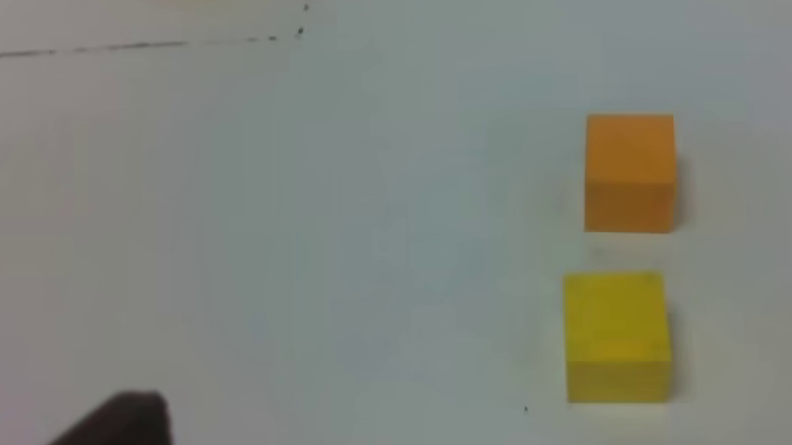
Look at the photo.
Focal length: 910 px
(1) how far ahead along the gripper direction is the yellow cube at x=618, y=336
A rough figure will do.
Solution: Roughly 21 centimetres ahead of the tips.
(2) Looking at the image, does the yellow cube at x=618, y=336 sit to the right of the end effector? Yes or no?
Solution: yes
